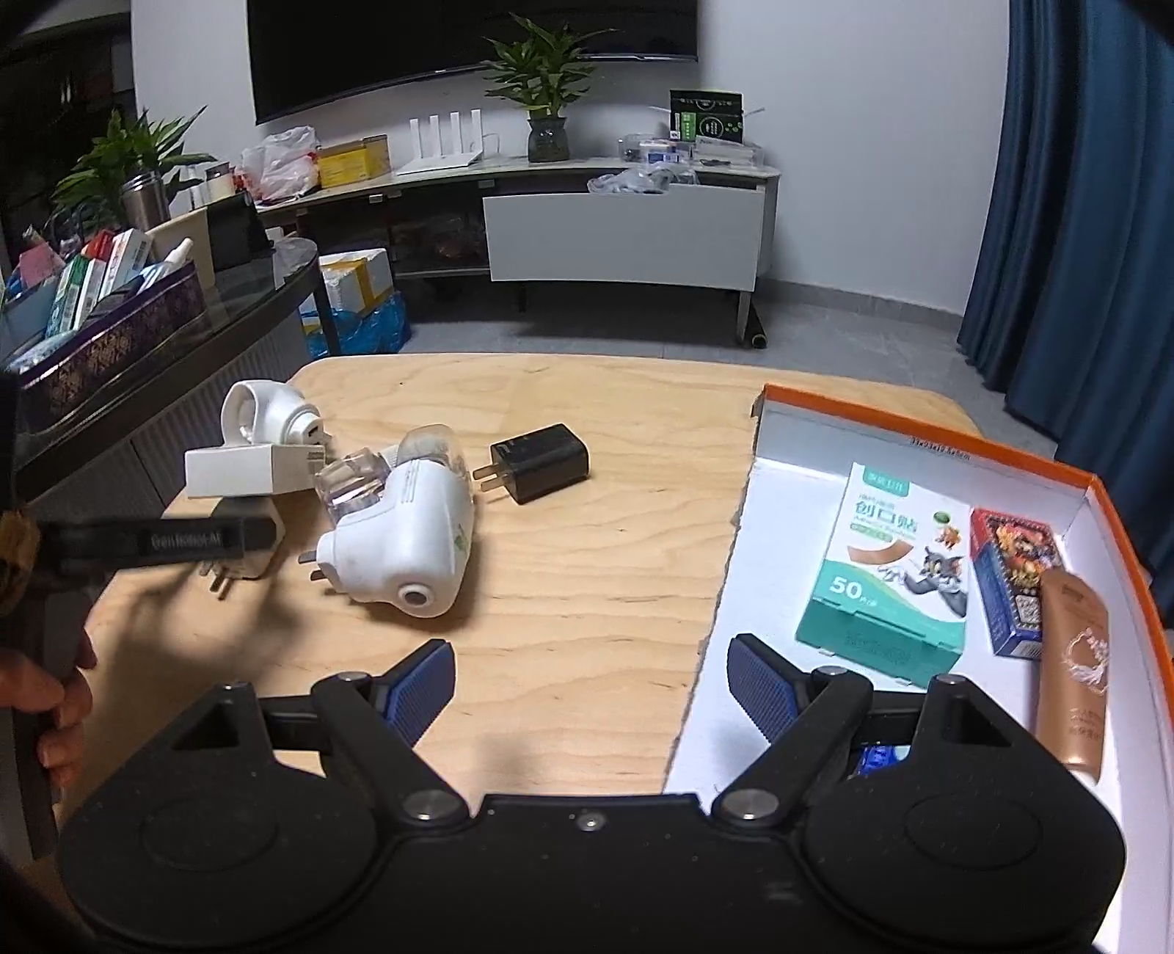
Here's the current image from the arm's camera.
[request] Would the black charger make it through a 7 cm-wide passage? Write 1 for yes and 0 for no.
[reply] 1
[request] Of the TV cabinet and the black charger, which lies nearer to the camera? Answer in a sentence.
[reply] It's the black charger.
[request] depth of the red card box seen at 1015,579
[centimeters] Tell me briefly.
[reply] Roughly 21.2 cm.
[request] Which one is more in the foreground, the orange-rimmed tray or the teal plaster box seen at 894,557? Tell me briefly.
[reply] Should be the teal plaster box.
